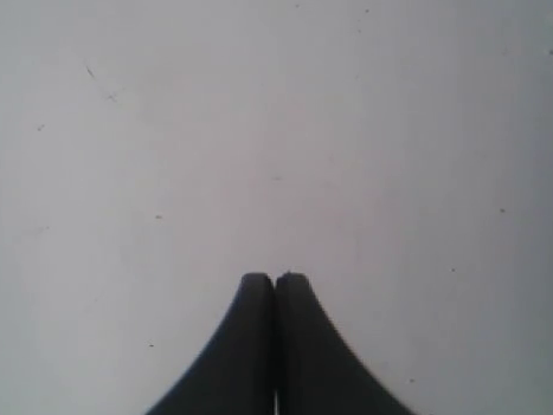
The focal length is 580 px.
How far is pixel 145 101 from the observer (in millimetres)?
278

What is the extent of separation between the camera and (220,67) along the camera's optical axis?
0.915 feet

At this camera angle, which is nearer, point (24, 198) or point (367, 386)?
point (367, 386)

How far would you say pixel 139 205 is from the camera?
280mm

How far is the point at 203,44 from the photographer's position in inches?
10.95

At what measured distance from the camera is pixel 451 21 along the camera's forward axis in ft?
0.924

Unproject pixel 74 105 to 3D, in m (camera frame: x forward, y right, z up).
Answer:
(0.278, -0.098, 0.049)

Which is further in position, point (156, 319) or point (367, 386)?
point (156, 319)

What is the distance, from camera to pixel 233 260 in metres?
0.283

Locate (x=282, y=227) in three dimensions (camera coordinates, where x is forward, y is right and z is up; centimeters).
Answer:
(28.3, 0.3, -1.0)

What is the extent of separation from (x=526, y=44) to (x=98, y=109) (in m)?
0.210

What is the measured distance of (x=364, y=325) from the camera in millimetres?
286

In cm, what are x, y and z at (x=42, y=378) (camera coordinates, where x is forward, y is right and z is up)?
(28.3, -11.1, -8.0)

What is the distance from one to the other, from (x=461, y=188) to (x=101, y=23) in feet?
0.630

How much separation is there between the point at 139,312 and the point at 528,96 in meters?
0.215

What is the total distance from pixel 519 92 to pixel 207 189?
0.158m

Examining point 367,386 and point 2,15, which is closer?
point 367,386

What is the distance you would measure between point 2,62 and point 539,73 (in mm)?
259

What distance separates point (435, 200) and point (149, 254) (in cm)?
14.0

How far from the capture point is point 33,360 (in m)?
0.282

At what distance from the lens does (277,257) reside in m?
0.284
